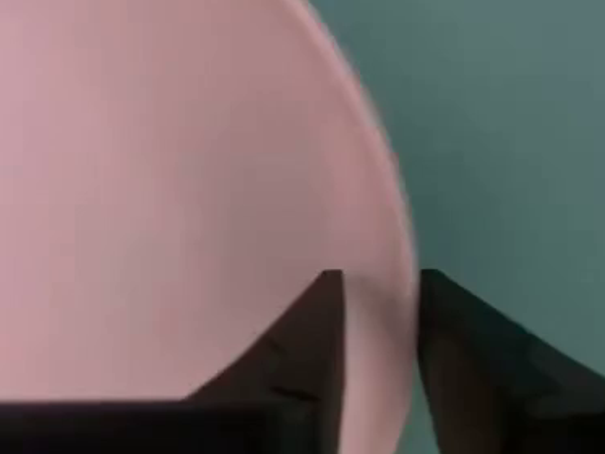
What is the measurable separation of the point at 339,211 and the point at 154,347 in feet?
0.176

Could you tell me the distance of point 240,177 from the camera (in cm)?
11.0

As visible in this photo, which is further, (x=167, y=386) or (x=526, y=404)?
(x=167, y=386)

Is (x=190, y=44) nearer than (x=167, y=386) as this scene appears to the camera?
Yes

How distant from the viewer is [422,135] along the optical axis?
11.1 cm

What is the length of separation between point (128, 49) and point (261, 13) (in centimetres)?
2.7

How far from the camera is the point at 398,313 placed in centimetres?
10.9

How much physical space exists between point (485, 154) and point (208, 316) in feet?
0.234

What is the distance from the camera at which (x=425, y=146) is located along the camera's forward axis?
11.2 centimetres

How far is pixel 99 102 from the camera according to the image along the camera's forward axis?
108mm

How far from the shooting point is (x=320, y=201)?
0.356ft

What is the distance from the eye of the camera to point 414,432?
13.3 centimetres

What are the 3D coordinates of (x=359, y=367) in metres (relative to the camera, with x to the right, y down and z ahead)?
(0.012, 0.030, 0.112)

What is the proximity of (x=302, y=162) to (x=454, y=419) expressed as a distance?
0.056m

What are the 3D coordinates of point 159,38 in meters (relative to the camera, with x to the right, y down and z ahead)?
(-0.028, -0.037, 0.103)

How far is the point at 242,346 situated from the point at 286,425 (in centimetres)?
8.8

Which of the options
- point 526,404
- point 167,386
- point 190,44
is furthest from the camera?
point 167,386

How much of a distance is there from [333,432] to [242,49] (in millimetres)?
71

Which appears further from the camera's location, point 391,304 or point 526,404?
point 391,304

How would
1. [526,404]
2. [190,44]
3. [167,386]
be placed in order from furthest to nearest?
[167,386] > [190,44] > [526,404]

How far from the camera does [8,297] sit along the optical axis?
0.120 metres

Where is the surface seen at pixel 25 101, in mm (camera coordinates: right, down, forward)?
(-55, -25, 108)

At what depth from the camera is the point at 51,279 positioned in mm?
119
